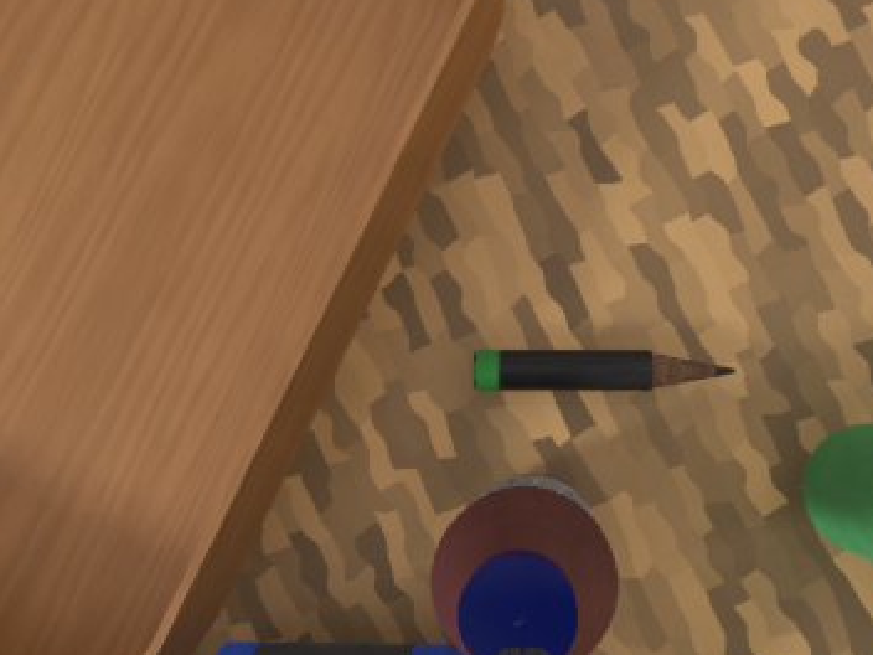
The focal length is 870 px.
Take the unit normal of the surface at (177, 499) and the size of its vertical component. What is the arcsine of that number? Around 90 deg.
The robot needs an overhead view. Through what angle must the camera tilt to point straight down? Around 10 deg.
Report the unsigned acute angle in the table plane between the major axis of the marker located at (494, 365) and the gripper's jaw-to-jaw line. Around 0 deg.
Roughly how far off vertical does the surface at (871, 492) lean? Around 1 deg.
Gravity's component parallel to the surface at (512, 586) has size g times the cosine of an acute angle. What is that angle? Around 90 deg.
